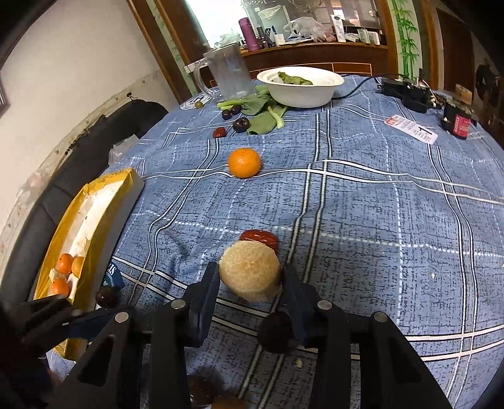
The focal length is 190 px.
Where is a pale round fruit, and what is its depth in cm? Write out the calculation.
Position in the image: (249, 274)
Endpoints: (219, 268), (280, 273)
Size in pixels = √((280 - 219)² + (273 - 268)²) = 61 px
Physical size ≈ 3.7 cm
Distance = focal length · physical size / size in pixels = 190 · 3.7 / 61 = 11.5 cm
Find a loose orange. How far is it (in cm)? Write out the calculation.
Position in the image: (245, 163)
Endpoints: (228, 164), (261, 161)
Size in pixels = √((261 - 228)² + (164 - 161)²) = 33 px
Physical size ≈ 3.6 cm
Distance = focal length · physical size / size in pixels = 190 · 3.6 / 33 = 20.7 cm
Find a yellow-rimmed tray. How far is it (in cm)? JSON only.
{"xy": [94, 201], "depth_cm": 31.9}
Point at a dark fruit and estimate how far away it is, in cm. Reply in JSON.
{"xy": [277, 330], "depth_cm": 9.7}
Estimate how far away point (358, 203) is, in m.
0.15
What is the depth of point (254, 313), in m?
0.12
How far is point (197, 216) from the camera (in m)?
0.20
